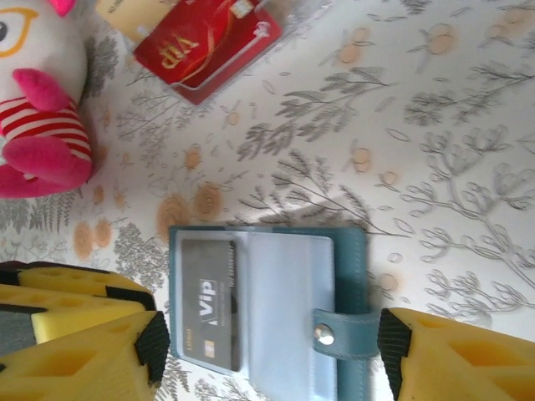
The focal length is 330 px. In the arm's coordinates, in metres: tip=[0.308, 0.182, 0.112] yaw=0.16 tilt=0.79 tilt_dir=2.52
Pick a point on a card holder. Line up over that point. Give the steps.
Card holder: pixel (280, 284)
Going straight down, the gripper lands at: (380, 277)
Offset right in the image: about -0.052 m
Offset up in the image: about -0.005 m
Image right, in the arm's axes = (cos(yaw), sin(yaw)) = (cos(0.16), sin(0.16)) = (0.987, 0.159)
Image up, in the arm's axes = (-sin(yaw), cos(yaw)) = (-0.159, 0.987)
Move = offset right * image right + offset up * image up = -0.052 * (0.987, 0.159) + (-0.005) * (-0.159, 0.987) = (-0.051, -0.013) m
New position = tip + move = (0.308, 0.182) + (-0.051, -0.013) = (0.257, 0.169) m
Length of the move = sqrt((-0.051)^2 + (-0.013)^2) = 0.053 m
Lined up to begin with (within 0.02 m)? 0.053 >= 0.02, so no
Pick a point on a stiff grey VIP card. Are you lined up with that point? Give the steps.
Stiff grey VIP card: pixel (209, 305)
Going straight down, the gripper lands at: (380, 277)
Offset right in the image: about -0.114 m
Offset up in the image: about -0.025 m
Image right, in the arm's axes = (cos(yaw), sin(yaw)) = (cos(0.16), sin(0.16)) = (0.987, 0.159)
Image up, in the arm's axes = (-sin(yaw), cos(yaw)) = (-0.159, 0.987)
Move = offset right * image right + offset up * image up = -0.114 * (0.987, 0.159) + (-0.025) * (-0.159, 0.987) = (-0.109, -0.043) m
New position = tip + move = (0.308, 0.182) + (-0.109, -0.043) = (0.199, 0.139) m
Length of the move = sqrt((-0.109)^2 + (-0.043)^2) = 0.117 m
Lined up (within 0.02 m)? 0.117 >= 0.02, so no
